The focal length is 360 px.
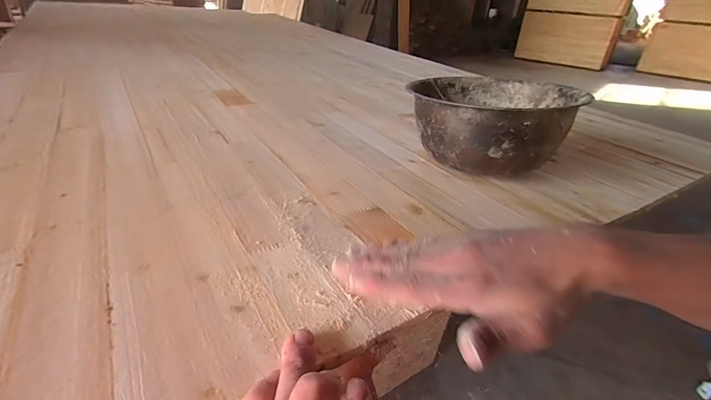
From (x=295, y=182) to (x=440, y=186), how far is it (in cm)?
18.5

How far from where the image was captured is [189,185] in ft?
1.316

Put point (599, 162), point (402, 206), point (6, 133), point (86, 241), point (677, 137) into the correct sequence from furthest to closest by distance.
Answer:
point (677, 137) > point (599, 162) > point (6, 133) > point (402, 206) > point (86, 241)

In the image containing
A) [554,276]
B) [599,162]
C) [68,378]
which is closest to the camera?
[68,378]

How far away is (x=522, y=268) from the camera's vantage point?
0.253m

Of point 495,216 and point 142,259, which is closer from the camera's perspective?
point 142,259

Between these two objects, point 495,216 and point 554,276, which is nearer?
point 554,276

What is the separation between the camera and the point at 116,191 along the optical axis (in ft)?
1.246

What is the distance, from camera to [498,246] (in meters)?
0.272

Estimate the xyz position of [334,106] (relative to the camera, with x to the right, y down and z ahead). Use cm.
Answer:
(-4.4, -20.0, 76.2)

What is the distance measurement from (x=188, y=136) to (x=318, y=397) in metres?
0.463

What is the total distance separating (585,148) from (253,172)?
0.598 m

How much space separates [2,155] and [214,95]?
1.241ft

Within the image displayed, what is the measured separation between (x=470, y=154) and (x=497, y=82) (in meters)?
0.226

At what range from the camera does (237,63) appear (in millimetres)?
1077

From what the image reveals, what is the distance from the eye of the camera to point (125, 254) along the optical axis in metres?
0.296

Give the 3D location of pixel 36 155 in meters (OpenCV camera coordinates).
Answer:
(-0.382, -0.054, 0.429)

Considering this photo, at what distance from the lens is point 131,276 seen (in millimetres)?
275

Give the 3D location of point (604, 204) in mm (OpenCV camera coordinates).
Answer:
(326, 6, 468)

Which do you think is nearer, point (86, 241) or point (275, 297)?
point (275, 297)

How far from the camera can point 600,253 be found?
251 millimetres

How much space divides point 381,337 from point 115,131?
50.0cm

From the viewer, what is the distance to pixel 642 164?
61.7 cm
